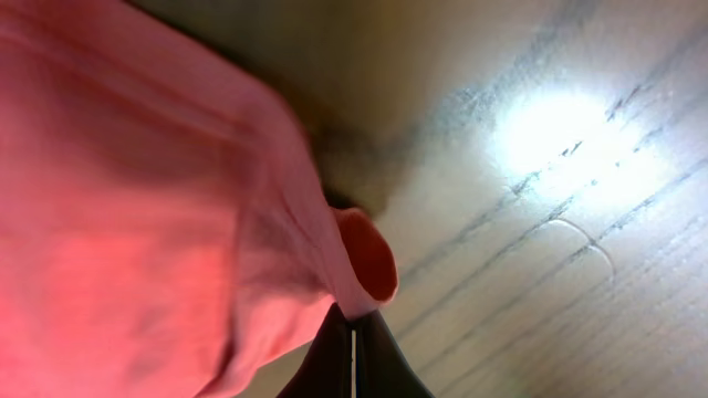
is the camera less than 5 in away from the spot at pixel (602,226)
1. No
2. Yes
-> 2. Yes
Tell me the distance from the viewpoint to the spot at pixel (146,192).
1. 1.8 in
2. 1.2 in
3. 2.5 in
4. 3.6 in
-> 4. 3.6 in
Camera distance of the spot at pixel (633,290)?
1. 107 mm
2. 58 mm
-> 1. 107 mm
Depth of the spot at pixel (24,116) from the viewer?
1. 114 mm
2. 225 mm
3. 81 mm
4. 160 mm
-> 3. 81 mm
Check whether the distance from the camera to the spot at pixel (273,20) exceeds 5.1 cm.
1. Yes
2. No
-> 1. Yes
